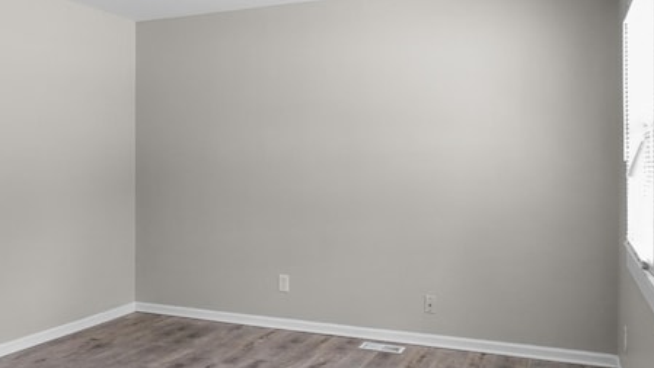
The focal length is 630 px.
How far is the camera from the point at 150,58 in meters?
5.16

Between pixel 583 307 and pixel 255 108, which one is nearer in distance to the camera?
pixel 583 307

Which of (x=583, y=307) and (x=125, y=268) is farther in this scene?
(x=125, y=268)

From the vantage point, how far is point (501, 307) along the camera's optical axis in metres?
4.21

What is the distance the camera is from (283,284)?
188 inches

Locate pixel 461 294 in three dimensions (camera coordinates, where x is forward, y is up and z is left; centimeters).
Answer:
(429, -74, -89)

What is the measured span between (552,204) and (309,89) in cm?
186

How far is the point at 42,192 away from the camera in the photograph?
4.30 m

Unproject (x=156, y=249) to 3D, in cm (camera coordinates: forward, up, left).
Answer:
(518, -55, 143)

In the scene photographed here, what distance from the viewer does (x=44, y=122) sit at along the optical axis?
4295mm

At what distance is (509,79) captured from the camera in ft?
13.6

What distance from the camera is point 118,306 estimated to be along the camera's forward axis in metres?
5.08

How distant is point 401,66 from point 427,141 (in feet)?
1.85

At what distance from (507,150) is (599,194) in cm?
60

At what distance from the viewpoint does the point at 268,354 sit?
414 centimetres

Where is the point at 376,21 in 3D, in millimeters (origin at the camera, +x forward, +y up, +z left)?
(4467, 1163, -349)

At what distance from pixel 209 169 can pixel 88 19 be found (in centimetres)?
149

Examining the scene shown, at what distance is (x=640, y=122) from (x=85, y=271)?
151 inches

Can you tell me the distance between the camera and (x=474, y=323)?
14.0ft

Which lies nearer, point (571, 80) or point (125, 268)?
point (571, 80)

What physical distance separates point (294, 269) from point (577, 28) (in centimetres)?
254
